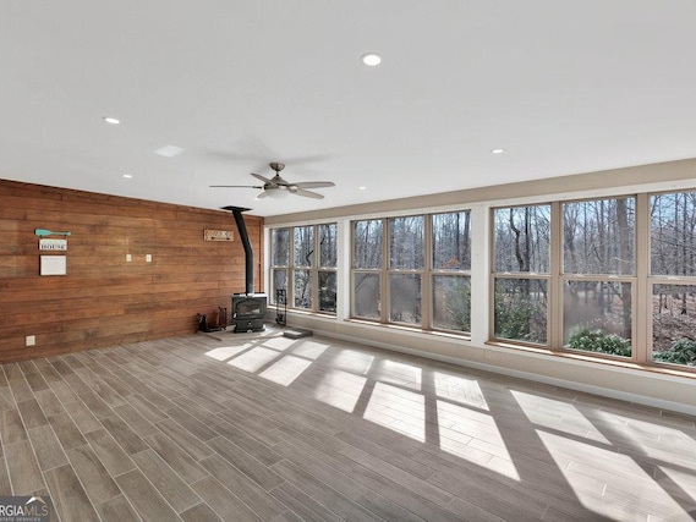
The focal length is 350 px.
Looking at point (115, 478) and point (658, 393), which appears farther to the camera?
point (658, 393)

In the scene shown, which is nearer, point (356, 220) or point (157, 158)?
point (157, 158)

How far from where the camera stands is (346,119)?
257 centimetres

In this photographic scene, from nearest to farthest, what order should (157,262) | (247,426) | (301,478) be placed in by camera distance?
(301,478) → (247,426) → (157,262)

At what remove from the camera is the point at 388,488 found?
7.50 feet

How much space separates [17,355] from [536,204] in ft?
24.3

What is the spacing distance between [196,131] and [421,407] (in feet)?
10.7

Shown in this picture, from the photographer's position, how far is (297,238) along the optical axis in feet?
26.0

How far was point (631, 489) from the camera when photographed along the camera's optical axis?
2.21 metres

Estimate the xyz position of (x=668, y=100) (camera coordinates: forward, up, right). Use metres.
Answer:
(2.14, 1.02, 2.05)

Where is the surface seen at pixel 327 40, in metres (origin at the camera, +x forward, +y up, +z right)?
(1.67, 1.05, -0.10)

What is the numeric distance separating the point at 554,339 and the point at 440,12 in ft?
13.4

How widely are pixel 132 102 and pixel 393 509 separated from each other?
3083mm

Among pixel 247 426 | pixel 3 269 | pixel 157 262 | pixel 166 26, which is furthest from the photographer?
pixel 157 262

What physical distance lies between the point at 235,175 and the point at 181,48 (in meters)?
2.58

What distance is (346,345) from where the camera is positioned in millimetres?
6057

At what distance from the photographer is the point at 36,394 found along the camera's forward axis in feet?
12.8

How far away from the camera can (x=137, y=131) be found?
9.58ft

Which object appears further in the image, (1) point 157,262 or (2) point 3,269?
(1) point 157,262

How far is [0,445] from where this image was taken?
2845mm

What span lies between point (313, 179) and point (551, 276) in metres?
3.25

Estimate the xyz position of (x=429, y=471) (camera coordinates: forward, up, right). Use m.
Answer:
(2.45, -1.49, 0.59)

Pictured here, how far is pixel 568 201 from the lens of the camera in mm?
4185
